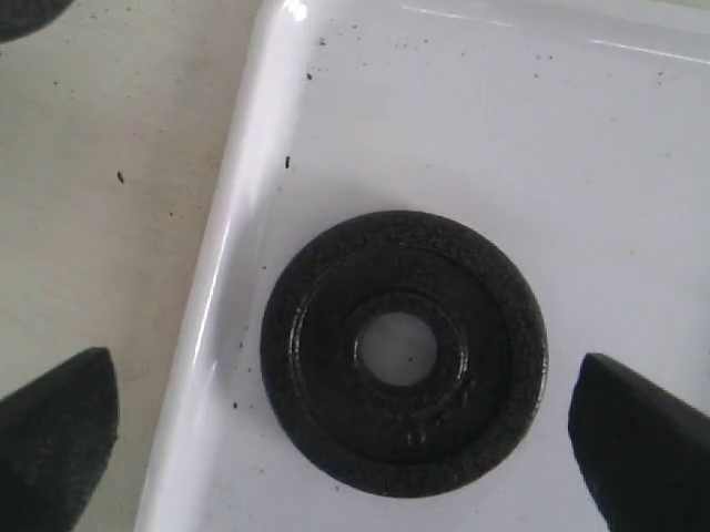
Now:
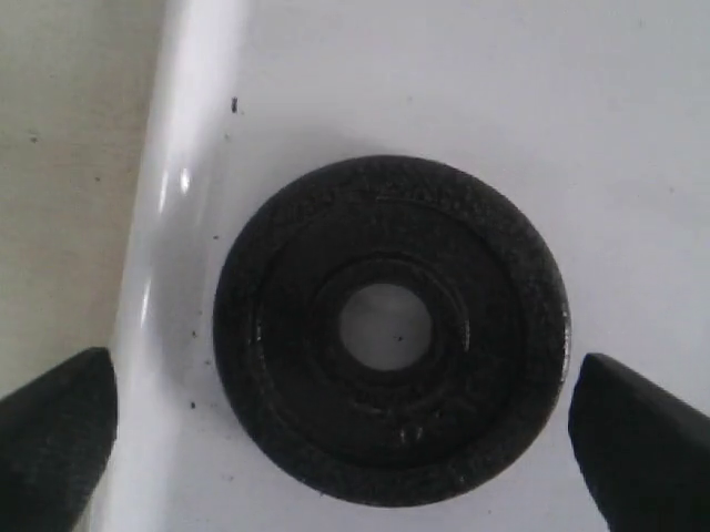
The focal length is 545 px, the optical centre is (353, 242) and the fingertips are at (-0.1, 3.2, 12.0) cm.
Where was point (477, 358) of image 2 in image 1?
[473, 377]
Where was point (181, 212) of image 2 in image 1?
[239, 245]
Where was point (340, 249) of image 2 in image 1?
[368, 279]
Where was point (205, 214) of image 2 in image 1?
[257, 248]
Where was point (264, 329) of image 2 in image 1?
[301, 344]
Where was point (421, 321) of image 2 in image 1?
[428, 346]
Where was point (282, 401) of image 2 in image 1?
[313, 403]
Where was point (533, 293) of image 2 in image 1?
[519, 327]
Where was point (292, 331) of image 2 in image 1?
[325, 343]
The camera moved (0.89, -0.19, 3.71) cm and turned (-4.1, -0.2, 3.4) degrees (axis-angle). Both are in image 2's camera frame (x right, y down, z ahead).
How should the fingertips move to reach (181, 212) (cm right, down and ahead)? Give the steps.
In image 1: (239, 245)
Lens distortion: small
Corrected for the turn = (239, 245) rotated by (4.1, 0.2, -3.4) degrees = (240, 213)
Parallax in x = 240 - 181 = 59 px
Pixels from centre = 240 - 353 = -113 px
Depth = (focal length · move right - pixels from centre · move ahead) / parallax = (545 · 0.89 - (-113) · 3.71) / 59 = (485.05 - (-419.23)) / 59 = 904.28 / 59 = 15.3 cm
Right of the camera = (x - centre x) · depth / focal length = (181 - 353) · 15.3 / 545 = -4.8 cm
Down from the camera = (y - centre y) · depth / focal length = (212 - 242) · 15.3 / 545 = -0.8 cm
Offset = (right, down, depth) - fingertips = (-4.8, -0.8, 15.3) - (-0.1, 3.2, 12.0) = (-4.7, -4.0, 3.3) cm
Between the fingers? no
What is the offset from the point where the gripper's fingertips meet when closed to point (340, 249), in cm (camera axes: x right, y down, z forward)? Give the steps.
In image 1: (368, 279)
Lens distortion: small
Corrected for the turn = (368, 279) rotated by (4.1, 0.2, -3.4) degrees = (371, 239)
Parallax in x = 371 - 340 = 31 px
Pixels from centre = 371 - 353 = 18 px
Depth = (focal length · move right - pixels from centre · move ahead) / parallax = (545 · 0.89 - 18 · 3.71) / 31 = (485.05 - 66.78) / 31 = 418.27 / 31 = 13.5 cm
Right of the camera = (x - centre x) · depth / focal length = (340 - 353) · 13.5 / 545 = -0.3 cm
Down from the camera = (y - centre y) · depth / focal length = (249 - 242) · 13.5 / 545 = 0.2 cm
Offset = (right, down, depth) - fingertips = (-0.3, 0.2, 13.5) - (-0.1, 3.2, 12.0) = (-0.2, -3.0, 1.5) cm
Between the fingers? no
